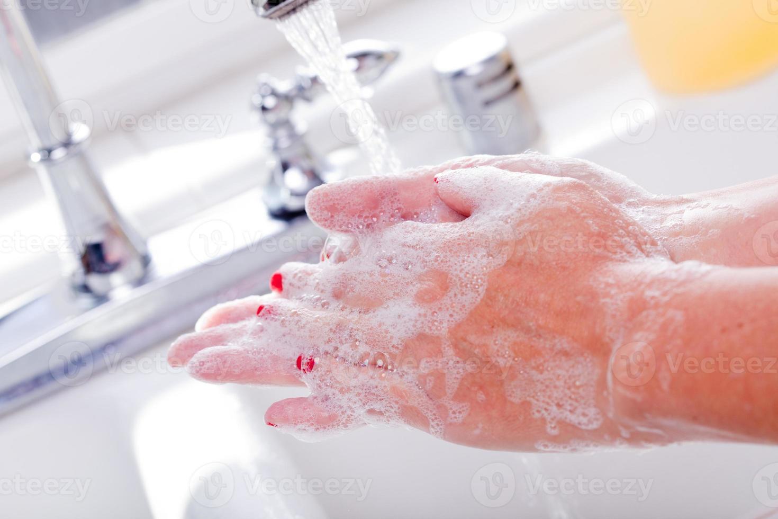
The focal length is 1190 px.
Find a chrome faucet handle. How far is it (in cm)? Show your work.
Position in the image: (291, 133)
Edge pixels: (264, 198), (355, 39)
Span in pixels = √((355 − 264)² + (198 − 39)²) = 183 px
Actual span ≈ 9.5 cm
Distance from the camera = focal length × actual span / span in pixels = 1190 × 9.5 / 183 = 61.8 cm
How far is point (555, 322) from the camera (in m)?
0.462
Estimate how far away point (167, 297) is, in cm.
60.1
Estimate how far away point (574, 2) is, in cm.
75.9
